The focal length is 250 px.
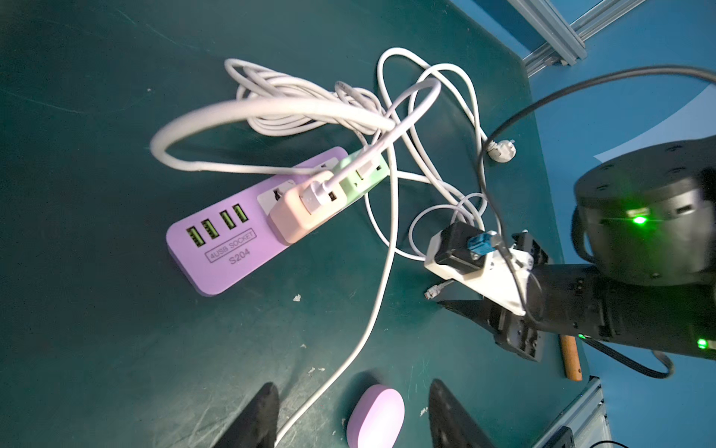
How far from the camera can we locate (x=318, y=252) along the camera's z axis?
23.2 centimetres

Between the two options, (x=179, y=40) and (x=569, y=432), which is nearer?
(x=179, y=40)

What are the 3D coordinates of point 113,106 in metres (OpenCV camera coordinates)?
(-0.159, -0.086, 0.167)

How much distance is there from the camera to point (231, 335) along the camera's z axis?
0.607ft

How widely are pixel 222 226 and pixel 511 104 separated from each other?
599mm

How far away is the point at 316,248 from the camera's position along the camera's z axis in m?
0.23

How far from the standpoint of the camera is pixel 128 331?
0.15 m

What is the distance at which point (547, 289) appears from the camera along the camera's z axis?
213 mm

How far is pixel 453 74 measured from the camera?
1.326ft

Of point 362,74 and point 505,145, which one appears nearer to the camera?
point 362,74

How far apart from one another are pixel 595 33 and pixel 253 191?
772 mm

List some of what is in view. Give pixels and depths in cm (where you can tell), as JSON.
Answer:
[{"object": "green charger", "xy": [360, 174]}, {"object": "peach charger", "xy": [298, 218], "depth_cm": 14.9}, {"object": "purple case", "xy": [376, 418], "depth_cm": 21.7}, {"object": "purple power strip", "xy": [233, 248], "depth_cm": 16.5}]

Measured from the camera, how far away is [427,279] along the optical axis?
305 mm

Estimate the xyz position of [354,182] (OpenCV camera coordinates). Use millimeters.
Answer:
(1, -39, 172)

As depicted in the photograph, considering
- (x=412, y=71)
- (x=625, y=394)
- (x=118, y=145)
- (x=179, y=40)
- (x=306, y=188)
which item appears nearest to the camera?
(x=306, y=188)

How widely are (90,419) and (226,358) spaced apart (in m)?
0.07

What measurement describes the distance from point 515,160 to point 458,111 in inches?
7.04

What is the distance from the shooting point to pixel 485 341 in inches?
13.82
